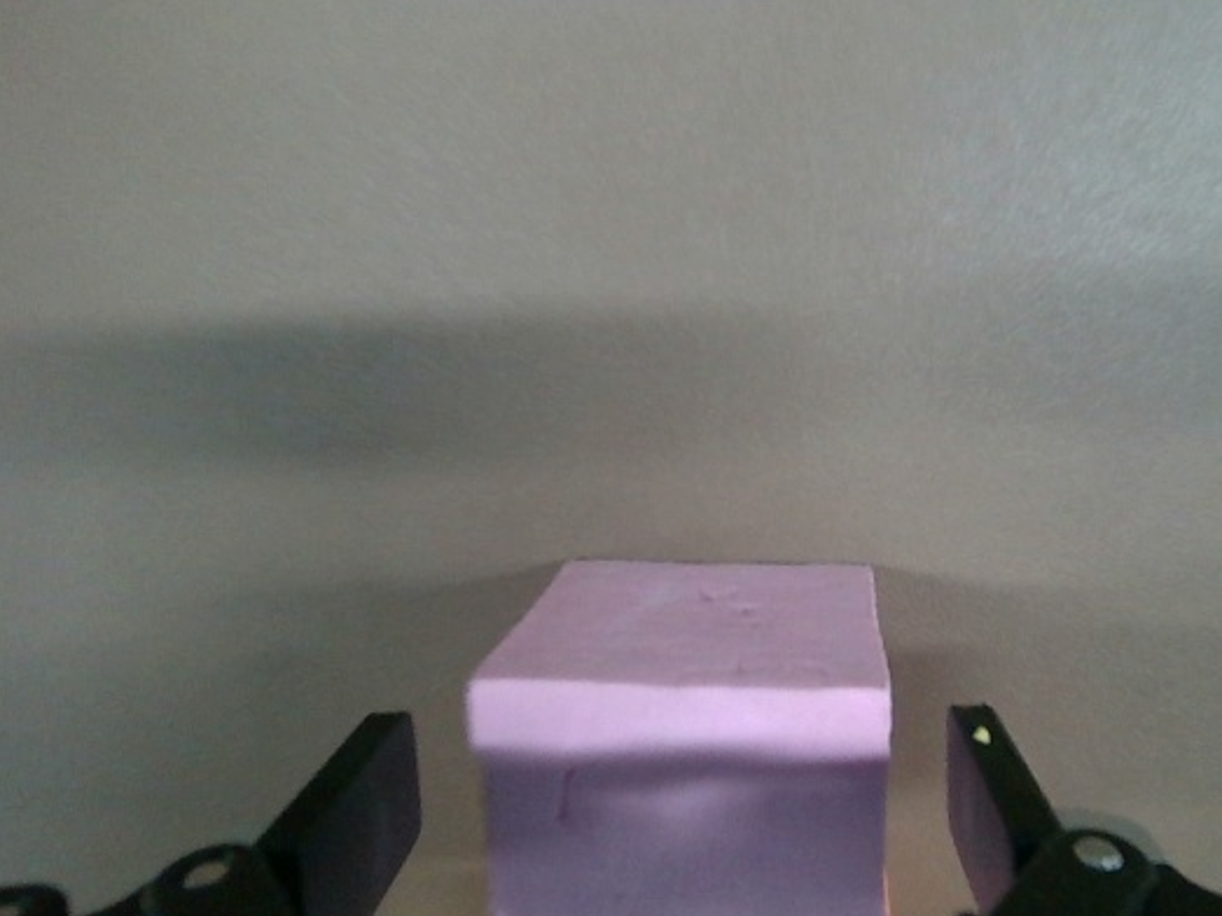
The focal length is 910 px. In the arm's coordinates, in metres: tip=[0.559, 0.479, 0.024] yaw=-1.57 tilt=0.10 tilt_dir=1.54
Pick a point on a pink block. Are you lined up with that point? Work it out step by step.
Pink block: at (678, 720)
Where the gripper would land: (684, 720)
Error right in the picture ≈ 0.005 m
Error up in the picture ≈ 0.016 m
Picture right, in the arm's axes = (cos(yaw), sin(yaw)) = (cos(-1.57), sin(-1.57)) = (0.001, -1.000)
Picture up, in the arm's axes = (-sin(yaw), cos(yaw)) = (1.000, 0.001)
Move = error right × picture right + error up × picture up = 0.005 × (0.001, -1.000) + 0.016 × (1.000, 0.001) = (0.016, -0.005) m
Goal = tip + move = (0.559, 0.479) + (0.016, -0.005) = (0.575, 0.474) m
Distance to move = √(0.016² + (-0.005)²) = 0.017 m
Lined up (within 0.02 m)? 0.017 < 0.02, so yes
